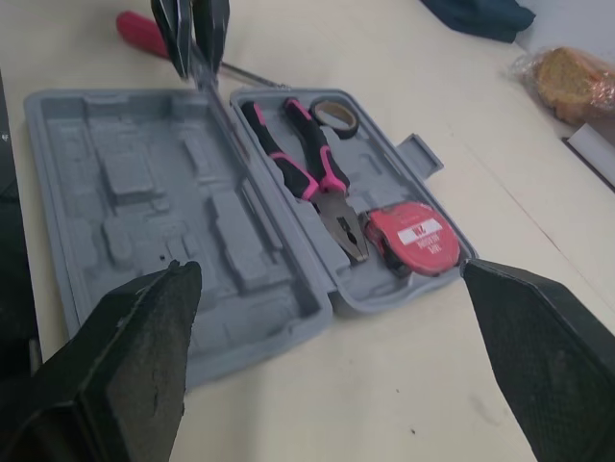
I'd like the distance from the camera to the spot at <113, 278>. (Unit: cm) 18.5
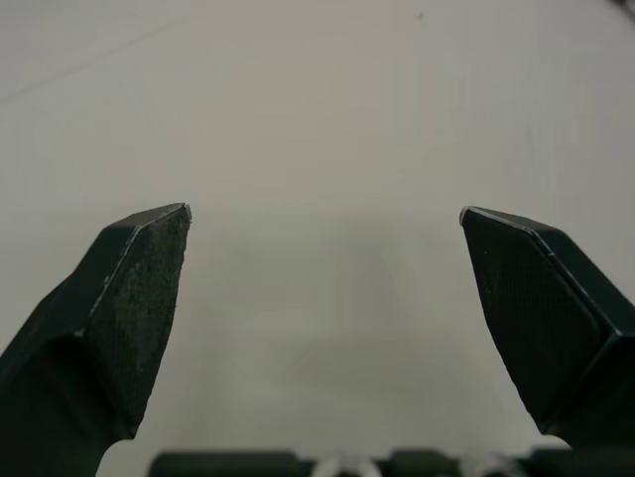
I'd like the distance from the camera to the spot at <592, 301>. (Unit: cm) 5.8
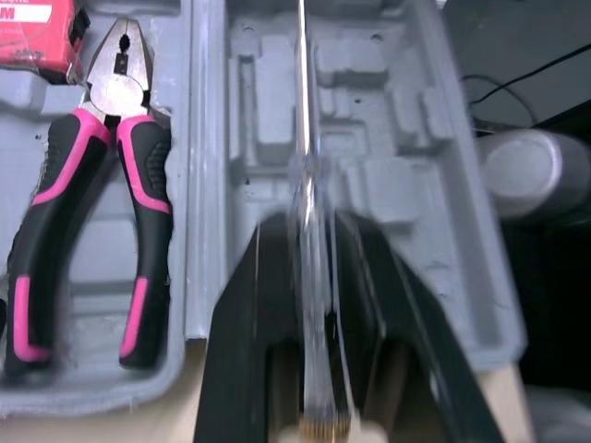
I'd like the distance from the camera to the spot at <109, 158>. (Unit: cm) 15.3
